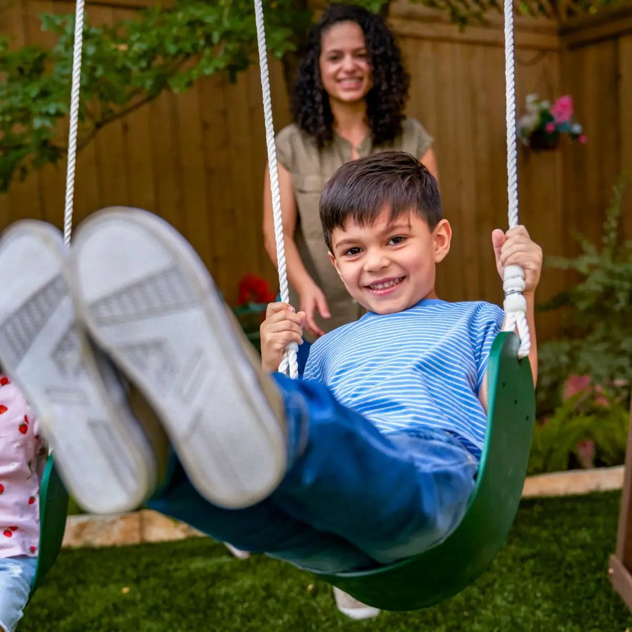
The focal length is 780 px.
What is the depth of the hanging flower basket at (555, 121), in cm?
405.1
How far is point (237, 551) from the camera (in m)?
2.30
